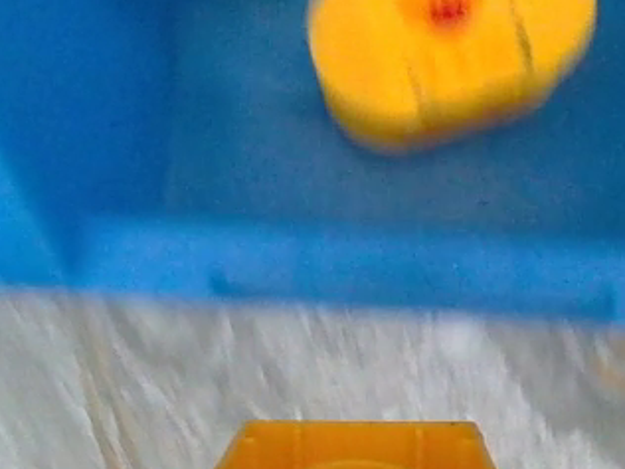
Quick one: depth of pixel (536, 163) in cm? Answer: 19.6
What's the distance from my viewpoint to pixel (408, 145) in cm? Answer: 19.5
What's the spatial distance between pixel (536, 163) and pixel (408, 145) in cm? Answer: 3.3
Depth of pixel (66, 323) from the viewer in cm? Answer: 20.6
